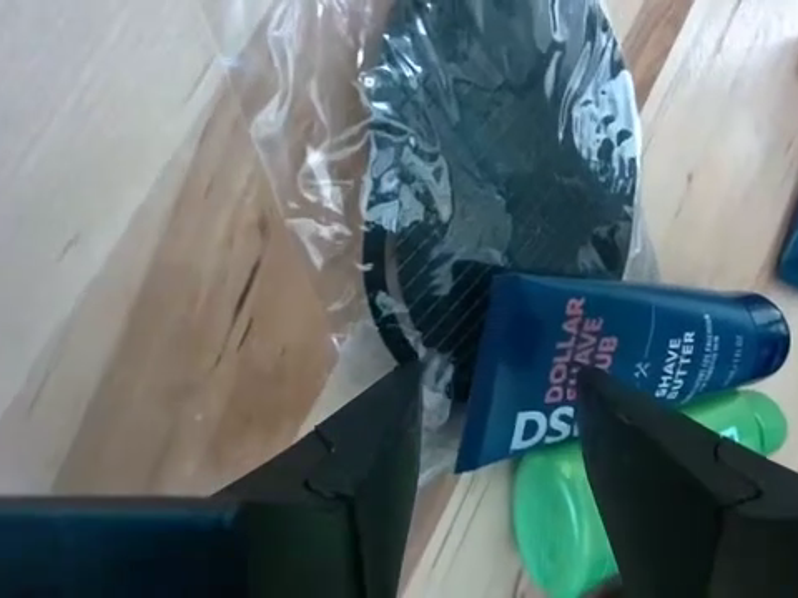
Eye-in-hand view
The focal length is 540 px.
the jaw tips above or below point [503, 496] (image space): above
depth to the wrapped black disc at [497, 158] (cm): 10.9
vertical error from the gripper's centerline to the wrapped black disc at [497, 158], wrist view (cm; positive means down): -4.6
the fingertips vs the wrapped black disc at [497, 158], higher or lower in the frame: lower
